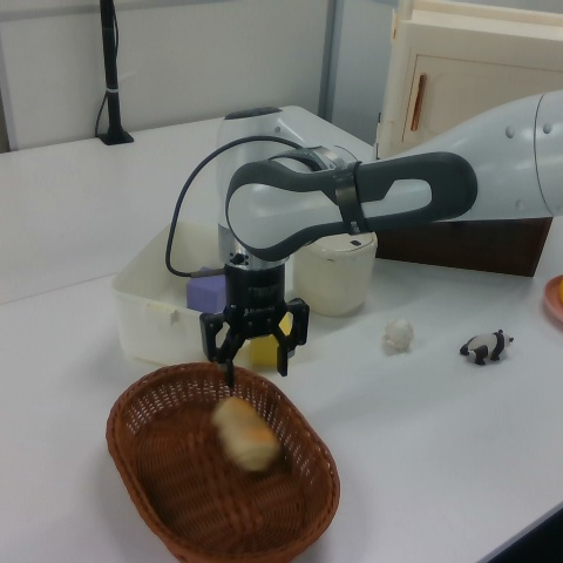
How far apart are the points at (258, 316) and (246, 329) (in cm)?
2.3
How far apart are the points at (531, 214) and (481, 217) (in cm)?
4.4
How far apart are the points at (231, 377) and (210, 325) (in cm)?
8.5
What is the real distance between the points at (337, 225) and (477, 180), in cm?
13.5
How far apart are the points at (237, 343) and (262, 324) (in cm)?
3.9
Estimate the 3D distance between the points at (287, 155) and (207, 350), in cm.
30.0
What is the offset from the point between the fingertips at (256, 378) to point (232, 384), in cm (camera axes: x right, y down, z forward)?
-2.8, 0.4, -2.5
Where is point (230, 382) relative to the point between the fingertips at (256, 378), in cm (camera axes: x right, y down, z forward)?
-3.1, 0.2, -2.7
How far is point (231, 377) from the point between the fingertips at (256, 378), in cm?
4.2
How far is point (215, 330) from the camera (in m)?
0.884
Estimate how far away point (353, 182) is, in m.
0.649
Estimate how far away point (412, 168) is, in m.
0.627
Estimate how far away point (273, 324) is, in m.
0.907
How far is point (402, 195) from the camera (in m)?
0.634
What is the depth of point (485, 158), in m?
0.617
